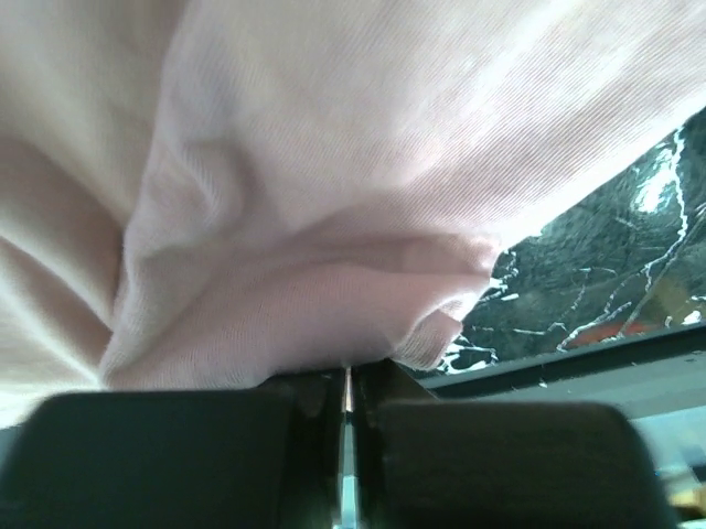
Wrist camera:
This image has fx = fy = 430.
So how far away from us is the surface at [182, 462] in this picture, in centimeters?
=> 3.1 centimeters
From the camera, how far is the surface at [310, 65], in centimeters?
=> 6.8 centimeters
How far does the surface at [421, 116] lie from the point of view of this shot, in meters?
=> 0.079 meters
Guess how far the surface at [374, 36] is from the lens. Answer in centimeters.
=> 6.5 centimeters
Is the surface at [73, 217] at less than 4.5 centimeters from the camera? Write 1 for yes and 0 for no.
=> 0
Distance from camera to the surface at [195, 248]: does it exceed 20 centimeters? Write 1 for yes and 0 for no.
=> 0
